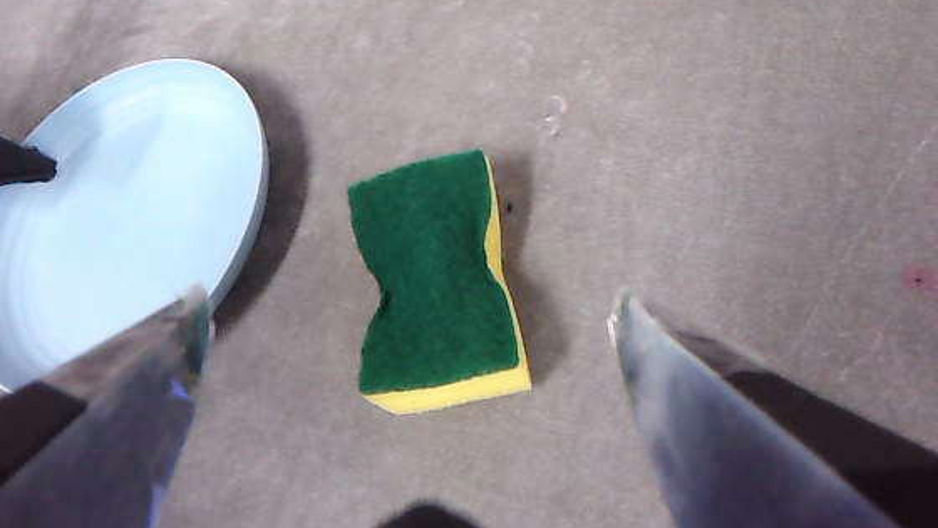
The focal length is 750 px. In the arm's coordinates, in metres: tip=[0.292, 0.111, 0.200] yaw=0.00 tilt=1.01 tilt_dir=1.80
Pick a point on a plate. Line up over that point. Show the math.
Plate: pixel (151, 208)
Where the gripper would land: (584, 503)
Error right in the image ≈ -0.220 m
Error up in the image ≈ 0.163 m
Image right, in the arm's axes = (cos(yaw), sin(yaw)) = (cos(0.00), sin(0.00)) = (1.000, 0.000)
Image up, in the arm's axes = (-sin(yaw), cos(yaw)) = (0.000, 1.000)
Move = error right · image right + error up · image up = -0.220 · (1.000, 0.000) + 0.163 · (0.000, 1.000) = (-0.220, 0.163) m
Target = tip + move = (0.292, 0.111) + (-0.220, 0.163) = (0.072, 0.274) m
Length of the move = √((-0.220)² + 0.163²) = 0.274 m
Lined up before the move (within 0.02 m)? 0.274 ≥ 0.02, so no
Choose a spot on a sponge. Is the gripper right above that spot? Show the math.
Sponge: pixel (444, 347)
Where the gripper would land: (584, 503)
Error right in the image ≈ -0.041 m
Error up in the image ≈ 0.051 m
Image right, in the arm's axes = (cos(yaw), sin(yaw)) = (cos(0.00), sin(0.00)) = (1.000, 0.000)
Image up, in the arm's axes = (-sin(yaw), cos(yaw)) = (0.000, 1.000)
Move = error right · image right + error up · image up = -0.041 · (1.000, 0.000) + 0.051 · (0.000, 1.000) = (-0.041, 0.051) m
Target = tip + move = (0.292, 0.111) + (-0.041, 0.051) = (0.251, 0.162) m
Length of the move = √((-0.041)² + 0.051²) = 0.065 m
Lined up (within 0.02 m)? 0.065 ≥ 0.02, so no
